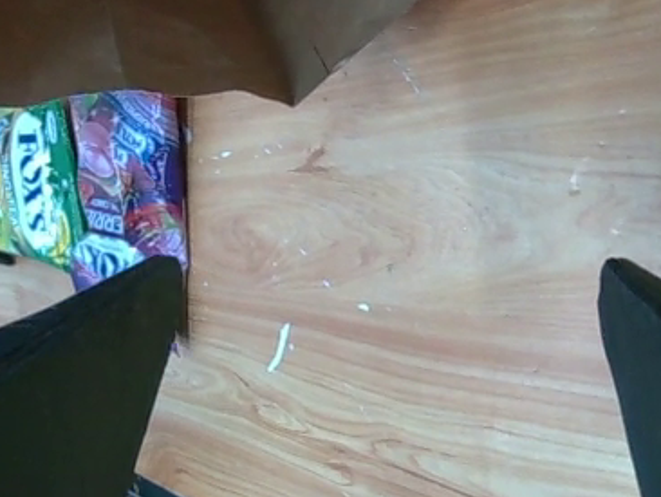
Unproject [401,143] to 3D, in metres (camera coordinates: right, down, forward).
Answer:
(0.029, -0.043, 0.285)

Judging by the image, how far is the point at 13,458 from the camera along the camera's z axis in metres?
0.096

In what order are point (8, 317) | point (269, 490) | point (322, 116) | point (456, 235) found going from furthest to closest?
point (8, 317) > point (269, 490) > point (322, 116) > point (456, 235)

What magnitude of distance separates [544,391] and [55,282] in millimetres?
461

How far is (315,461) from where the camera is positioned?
359mm

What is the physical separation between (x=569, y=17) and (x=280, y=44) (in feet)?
0.360

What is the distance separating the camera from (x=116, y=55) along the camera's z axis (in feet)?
0.747

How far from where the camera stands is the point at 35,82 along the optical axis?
0.695 feet

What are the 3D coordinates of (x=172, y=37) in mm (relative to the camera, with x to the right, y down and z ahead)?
(-54, -73, 245)

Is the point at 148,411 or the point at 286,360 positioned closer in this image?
the point at 148,411

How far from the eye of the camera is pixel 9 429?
0.311ft

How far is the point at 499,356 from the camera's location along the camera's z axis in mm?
261

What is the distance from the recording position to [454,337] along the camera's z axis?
0.909 feet

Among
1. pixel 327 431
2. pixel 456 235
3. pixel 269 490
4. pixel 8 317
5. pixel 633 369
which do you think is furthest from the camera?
pixel 8 317

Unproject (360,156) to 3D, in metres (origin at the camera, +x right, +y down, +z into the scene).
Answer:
(0.013, -0.040, 0.304)

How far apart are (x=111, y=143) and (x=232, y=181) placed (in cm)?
9.3

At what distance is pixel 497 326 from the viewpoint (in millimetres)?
259

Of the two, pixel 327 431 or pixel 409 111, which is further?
pixel 327 431

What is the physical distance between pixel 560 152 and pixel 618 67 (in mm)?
34

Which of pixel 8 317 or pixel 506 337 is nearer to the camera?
pixel 506 337

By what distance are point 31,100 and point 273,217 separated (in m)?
0.163

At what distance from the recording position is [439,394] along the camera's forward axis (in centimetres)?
28.8

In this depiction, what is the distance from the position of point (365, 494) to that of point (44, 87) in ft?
0.730
